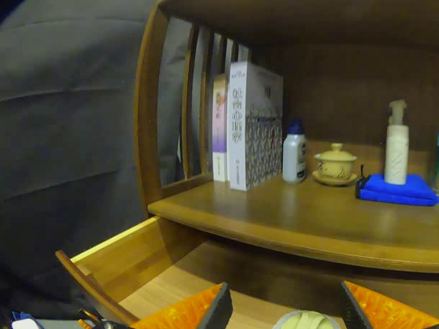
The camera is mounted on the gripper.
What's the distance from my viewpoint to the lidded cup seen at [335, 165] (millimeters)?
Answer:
Depth: 382 mm.
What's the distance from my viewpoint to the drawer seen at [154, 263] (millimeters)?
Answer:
Depth: 320 mm.
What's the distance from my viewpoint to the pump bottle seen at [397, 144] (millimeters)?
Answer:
Depth: 342 mm.
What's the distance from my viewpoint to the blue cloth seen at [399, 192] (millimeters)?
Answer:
Depth: 285 mm.
